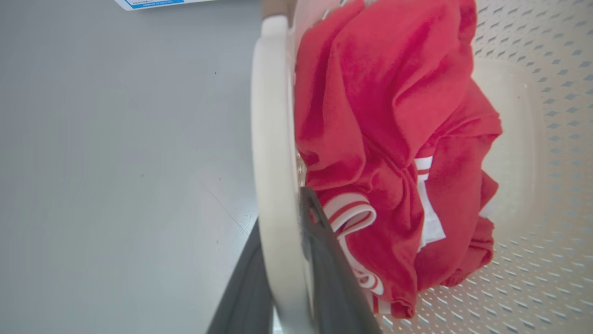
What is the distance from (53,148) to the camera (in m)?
0.228

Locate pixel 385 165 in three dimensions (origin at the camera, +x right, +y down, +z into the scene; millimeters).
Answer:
(49, -6, 125)

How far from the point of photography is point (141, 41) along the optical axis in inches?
9.02

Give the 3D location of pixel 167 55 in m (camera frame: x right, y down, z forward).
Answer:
(-0.132, -0.124, 0.231)

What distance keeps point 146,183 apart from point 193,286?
120 mm

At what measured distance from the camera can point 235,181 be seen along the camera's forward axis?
0.781 feet

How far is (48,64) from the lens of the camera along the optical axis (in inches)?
8.86

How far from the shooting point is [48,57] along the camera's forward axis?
225mm

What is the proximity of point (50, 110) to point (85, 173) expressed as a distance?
77 mm

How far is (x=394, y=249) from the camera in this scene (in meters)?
0.126

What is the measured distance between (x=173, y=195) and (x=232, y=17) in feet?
0.635

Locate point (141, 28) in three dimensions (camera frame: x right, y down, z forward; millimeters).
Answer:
(-160, -153, 229)

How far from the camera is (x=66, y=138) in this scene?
0.748ft

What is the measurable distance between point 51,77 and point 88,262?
19.9cm

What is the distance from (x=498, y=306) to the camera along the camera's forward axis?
0.158 m

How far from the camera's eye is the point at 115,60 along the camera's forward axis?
0.750ft

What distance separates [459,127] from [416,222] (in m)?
0.066

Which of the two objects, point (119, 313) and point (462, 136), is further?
point (119, 313)

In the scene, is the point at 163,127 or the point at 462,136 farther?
the point at 163,127

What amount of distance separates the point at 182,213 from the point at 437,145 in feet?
0.774
